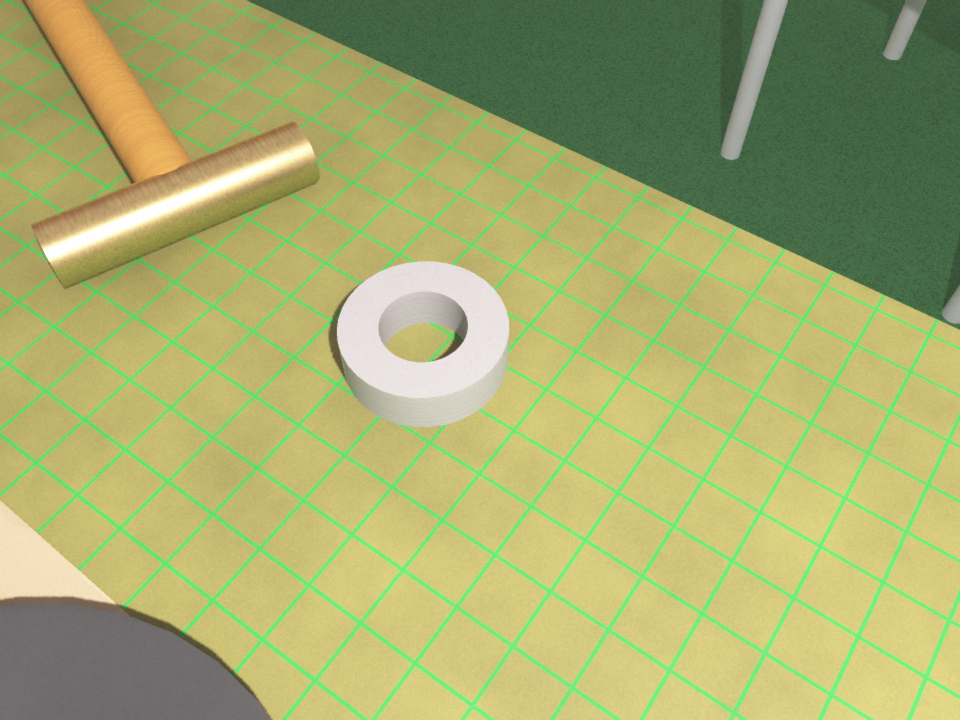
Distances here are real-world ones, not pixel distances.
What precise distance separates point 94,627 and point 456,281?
0.17m

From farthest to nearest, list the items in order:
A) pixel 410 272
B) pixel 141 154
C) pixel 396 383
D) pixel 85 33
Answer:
pixel 85 33 → pixel 141 154 → pixel 410 272 → pixel 396 383

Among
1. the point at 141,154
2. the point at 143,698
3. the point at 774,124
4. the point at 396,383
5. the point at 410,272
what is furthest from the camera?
the point at 774,124

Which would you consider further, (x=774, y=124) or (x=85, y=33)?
(x=774, y=124)

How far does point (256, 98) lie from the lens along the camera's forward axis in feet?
1.38

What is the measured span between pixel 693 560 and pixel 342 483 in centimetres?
11.9

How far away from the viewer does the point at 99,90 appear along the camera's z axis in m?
0.39

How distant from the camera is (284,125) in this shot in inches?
14.64

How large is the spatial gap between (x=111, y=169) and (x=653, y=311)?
24.3 centimetres

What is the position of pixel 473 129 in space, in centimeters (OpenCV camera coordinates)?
(-0.3, -10.5, 40.8)

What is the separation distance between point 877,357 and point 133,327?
0.28 m

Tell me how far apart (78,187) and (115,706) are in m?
0.23

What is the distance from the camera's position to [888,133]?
1.33 metres

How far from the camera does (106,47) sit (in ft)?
1.32

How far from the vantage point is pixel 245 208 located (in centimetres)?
36.6

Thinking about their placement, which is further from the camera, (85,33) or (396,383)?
(85,33)

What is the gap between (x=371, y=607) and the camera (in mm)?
278

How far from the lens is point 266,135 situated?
36.6 cm

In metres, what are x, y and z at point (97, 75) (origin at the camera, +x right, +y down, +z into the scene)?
(-0.167, -0.124, 0.390)

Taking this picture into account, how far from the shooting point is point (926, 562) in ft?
0.94

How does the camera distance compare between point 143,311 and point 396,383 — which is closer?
point 396,383

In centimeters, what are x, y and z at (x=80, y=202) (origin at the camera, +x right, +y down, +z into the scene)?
(-17.0, -6.7, 38.0)

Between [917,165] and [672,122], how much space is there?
1.162 feet
